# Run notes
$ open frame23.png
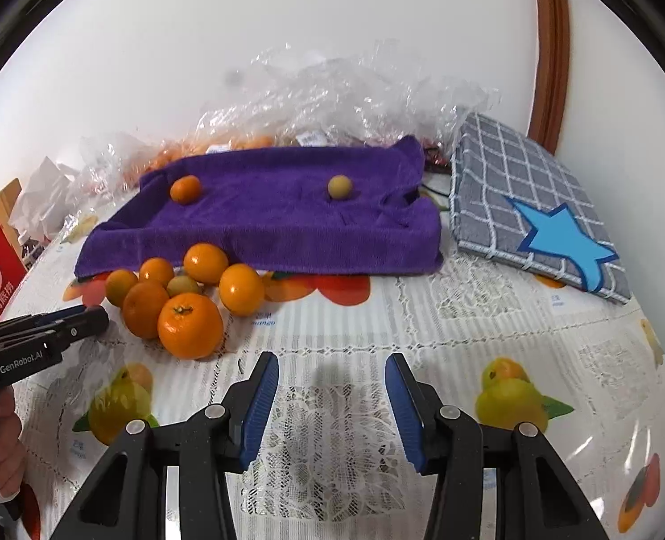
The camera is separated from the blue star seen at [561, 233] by 22.6 centimetres.
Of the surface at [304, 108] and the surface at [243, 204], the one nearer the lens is the surface at [243, 204].
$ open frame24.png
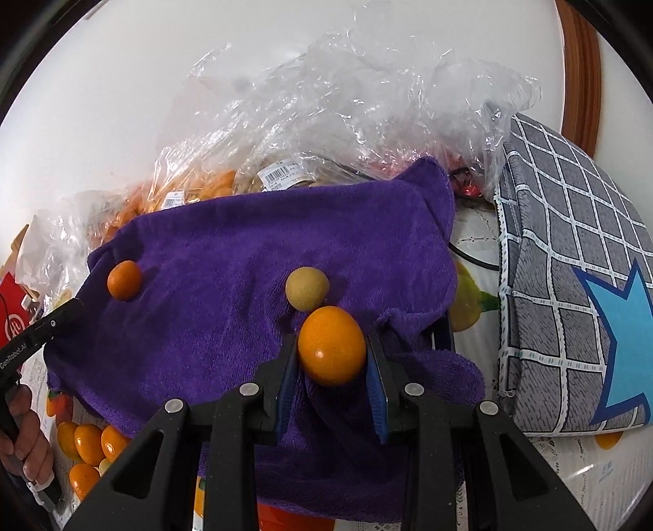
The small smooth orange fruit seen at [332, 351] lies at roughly 10.2 centimetres from the camera.
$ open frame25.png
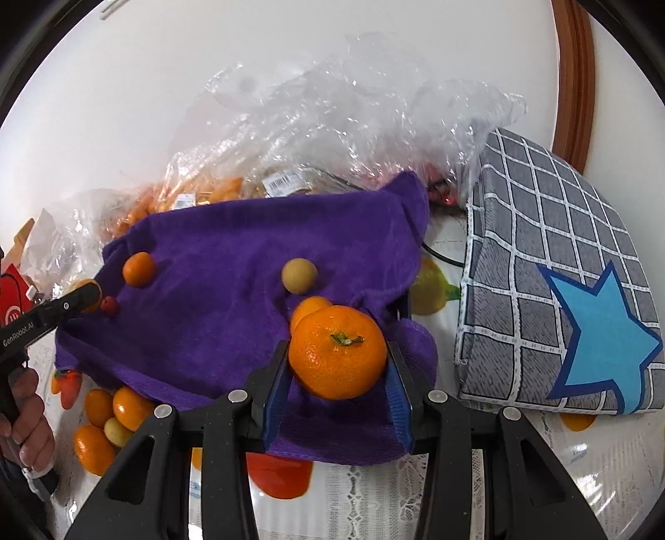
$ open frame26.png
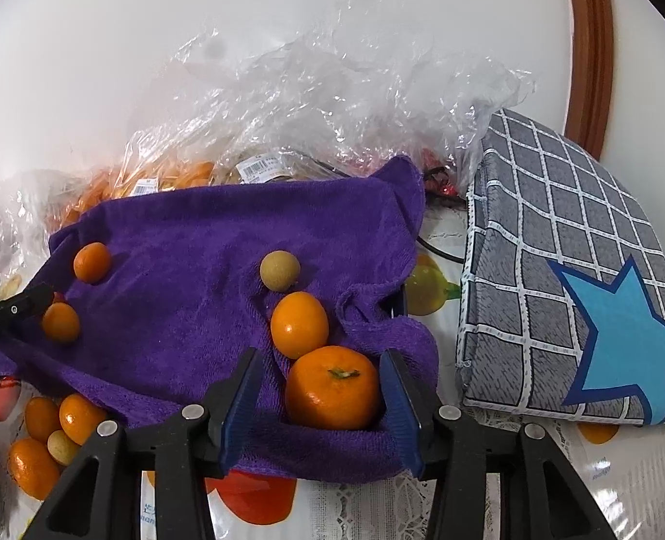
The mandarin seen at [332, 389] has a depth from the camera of 11.0 centimetres.
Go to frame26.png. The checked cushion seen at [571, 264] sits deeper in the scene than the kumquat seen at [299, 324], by 2.6 centimetres.
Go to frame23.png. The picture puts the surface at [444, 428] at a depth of 6.6 centimetres.
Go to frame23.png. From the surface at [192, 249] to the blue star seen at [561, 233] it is 36.6 centimetres.
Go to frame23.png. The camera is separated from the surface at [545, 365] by 14.2 centimetres.
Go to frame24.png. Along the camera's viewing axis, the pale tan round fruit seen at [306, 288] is 14.5 centimetres out.
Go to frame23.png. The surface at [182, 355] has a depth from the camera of 13.9 centimetres.
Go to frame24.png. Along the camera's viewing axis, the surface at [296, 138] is 23.4 centimetres out.
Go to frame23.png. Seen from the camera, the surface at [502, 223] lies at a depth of 23.5 centimetres.
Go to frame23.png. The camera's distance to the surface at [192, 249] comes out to 19.4 centimetres.
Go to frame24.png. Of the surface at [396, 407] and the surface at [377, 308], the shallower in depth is the surface at [396, 407].
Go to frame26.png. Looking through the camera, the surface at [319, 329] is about 14.8 centimetres away.
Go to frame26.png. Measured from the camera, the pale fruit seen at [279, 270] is 18.8 centimetres away.
